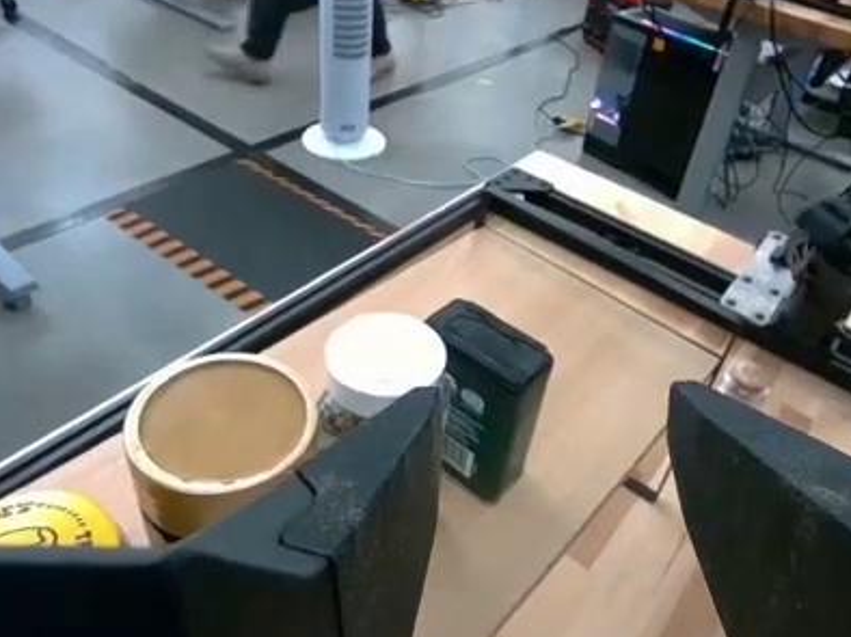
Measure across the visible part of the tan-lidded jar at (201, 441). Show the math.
True size ≈ 5.8 cm
Opposite edges: (132, 481), (300, 385)
Size in pixels = √((300 − 132)² + (481 − 385)²) = 193 px
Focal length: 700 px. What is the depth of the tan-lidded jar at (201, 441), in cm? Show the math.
Distance from the camera = focal length × true size / size in pixels = 700 × 5.8 / 193 = 21.0 cm
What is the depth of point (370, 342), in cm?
26.6
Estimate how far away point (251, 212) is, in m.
2.182
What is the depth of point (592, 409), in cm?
60.0
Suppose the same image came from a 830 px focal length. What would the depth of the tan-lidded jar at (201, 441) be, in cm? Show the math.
Distance from the camera = focal length × true size / size in pixels = 830 × 5.8 / 193 = 24.9 cm
